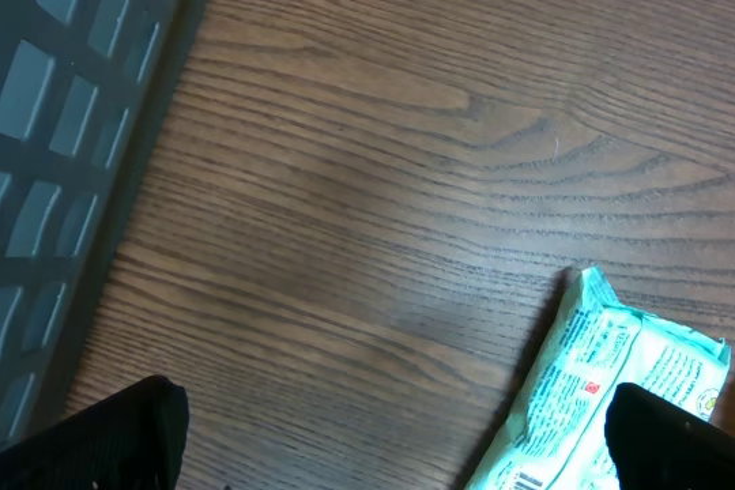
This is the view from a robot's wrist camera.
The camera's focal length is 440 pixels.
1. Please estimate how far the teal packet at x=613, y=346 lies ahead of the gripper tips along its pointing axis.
around 7 centimetres
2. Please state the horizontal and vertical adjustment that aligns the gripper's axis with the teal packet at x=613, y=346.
right by 9 centimetres / down by 4 centimetres
